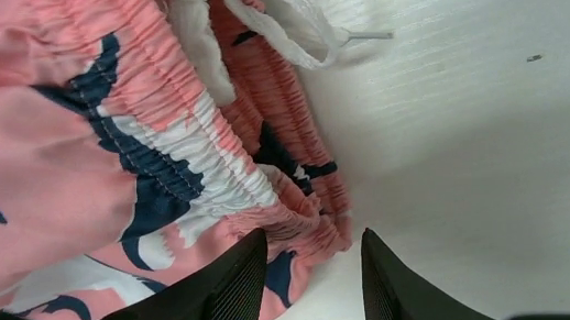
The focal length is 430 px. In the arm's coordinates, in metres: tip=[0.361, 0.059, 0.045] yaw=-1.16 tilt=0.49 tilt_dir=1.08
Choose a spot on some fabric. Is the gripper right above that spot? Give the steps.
Fabric: at (118, 181)
Going straight down, the gripper lands at: (325, 218)
Gap right in the picture ≈ -0.056 m
Gap up in the picture ≈ 0.025 m
Picture right, in the arm's axes = (cos(yaw), sin(yaw)) = (cos(-1.16), sin(-1.16)) = (0.399, -0.917)
Picture up, in the arm's axes = (-sin(yaw), cos(yaw)) = (0.917, 0.399)
Move = gap right × picture right + gap up × picture up = -0.056 × (0.399, -0.917) + 0.025 × (0.917, 0.399) = (0.001, 0.061) m
Goal = tip + move = (0.361, 0.059) + (0.001, 0.061) = (0.362, 0.120) m
Distance to move = √(0.001² + 0.061²) = 0.061 m
Lined up (within 0.02 m)? 0.061 ≥ 0.02, so no
